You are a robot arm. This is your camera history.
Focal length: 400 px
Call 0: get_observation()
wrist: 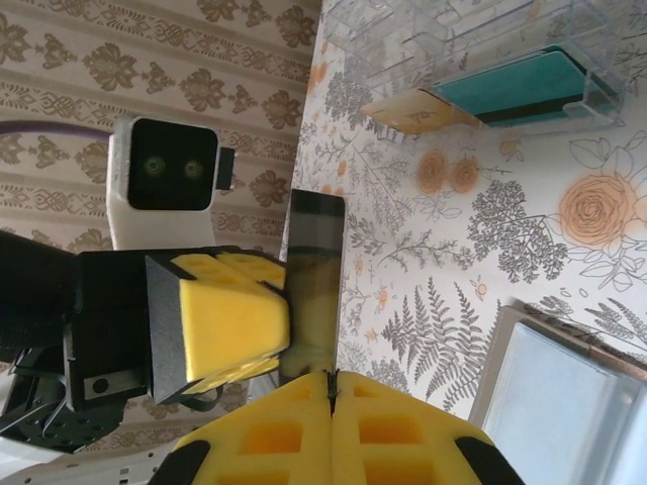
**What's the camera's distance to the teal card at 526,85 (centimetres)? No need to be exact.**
22 cm

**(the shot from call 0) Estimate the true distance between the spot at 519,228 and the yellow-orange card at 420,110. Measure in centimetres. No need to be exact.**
12 cm

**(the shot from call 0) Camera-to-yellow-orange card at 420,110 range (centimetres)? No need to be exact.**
31 cm

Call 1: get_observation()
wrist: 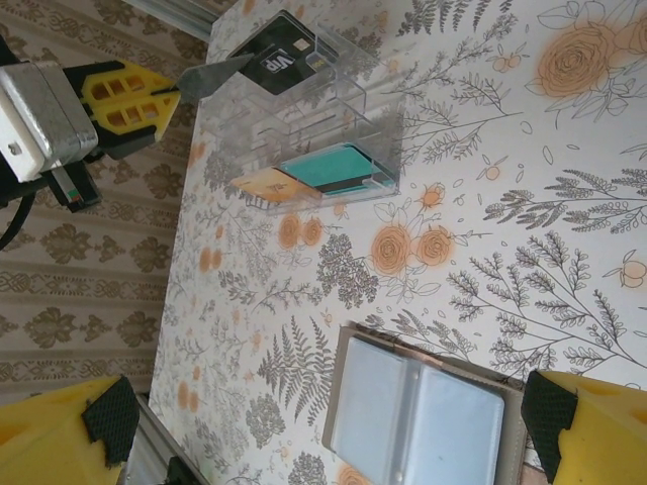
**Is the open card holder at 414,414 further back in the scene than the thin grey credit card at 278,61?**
no

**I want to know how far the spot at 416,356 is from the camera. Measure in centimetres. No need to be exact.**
28 cm

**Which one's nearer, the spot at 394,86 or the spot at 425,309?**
the spot at 425,309

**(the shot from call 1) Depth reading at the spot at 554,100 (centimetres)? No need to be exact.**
24 cm

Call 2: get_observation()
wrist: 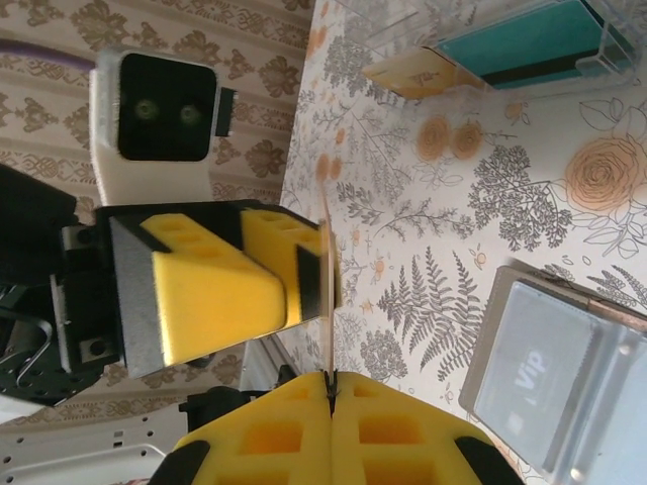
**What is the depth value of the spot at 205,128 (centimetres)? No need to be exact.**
17 cm

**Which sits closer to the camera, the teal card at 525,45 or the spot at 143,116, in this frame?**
the spot at 143,116

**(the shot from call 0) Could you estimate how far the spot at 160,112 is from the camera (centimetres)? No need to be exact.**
62 cm

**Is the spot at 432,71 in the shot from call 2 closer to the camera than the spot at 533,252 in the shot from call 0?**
no

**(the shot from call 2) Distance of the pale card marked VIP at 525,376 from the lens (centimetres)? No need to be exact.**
23 cm

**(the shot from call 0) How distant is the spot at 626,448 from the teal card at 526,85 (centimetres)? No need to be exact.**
19 cm

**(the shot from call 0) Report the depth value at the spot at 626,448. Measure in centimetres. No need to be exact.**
19 cm

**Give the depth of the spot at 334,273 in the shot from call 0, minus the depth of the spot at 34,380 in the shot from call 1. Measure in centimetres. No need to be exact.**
-52 cm

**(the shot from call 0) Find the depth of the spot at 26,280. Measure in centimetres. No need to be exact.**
20 cm

